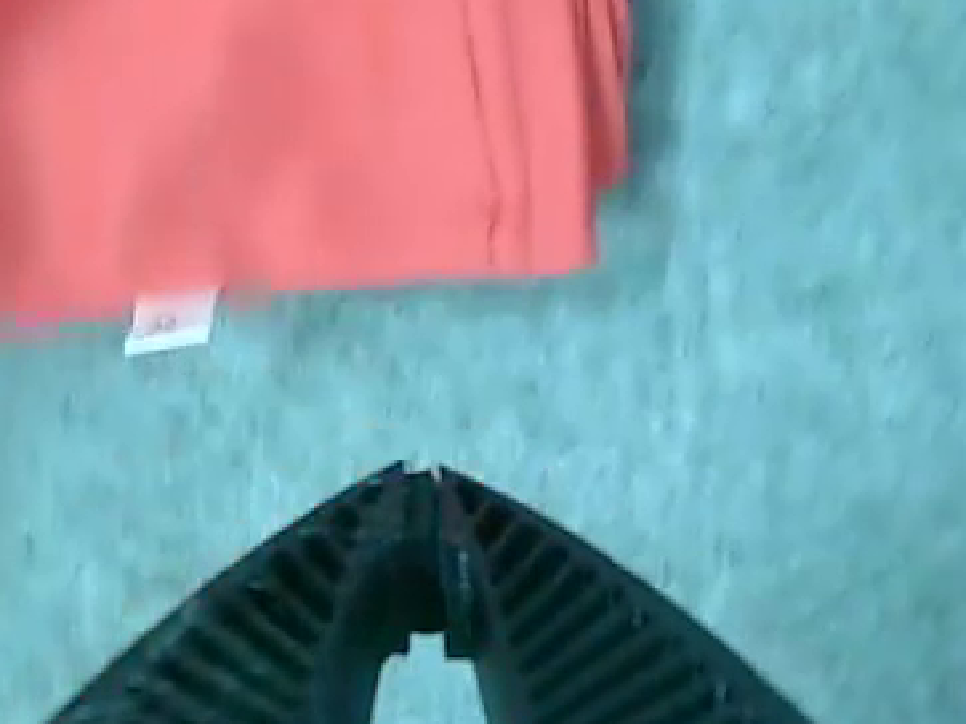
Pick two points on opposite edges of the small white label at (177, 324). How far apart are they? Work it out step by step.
Physical size: about 1.6 cm
Edges: (129, 330), (211, 320)
Size in pixels = sqrt((211 - 129)^2 + (330 - 320)^2) = 83 px
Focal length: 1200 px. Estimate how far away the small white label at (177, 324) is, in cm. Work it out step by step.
Distance from the camera = focal length * physical size / size in pixels = 1200 * 1.6 / 83 = 23.1 cm
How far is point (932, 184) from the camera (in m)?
0.227
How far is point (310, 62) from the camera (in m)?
0.215
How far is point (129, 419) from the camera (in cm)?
24.5
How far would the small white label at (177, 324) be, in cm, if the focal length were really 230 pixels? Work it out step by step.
Distance from the camera = focal length * physical size / size in pixels = 230 * 1.6 / 83 = 4.4 cm
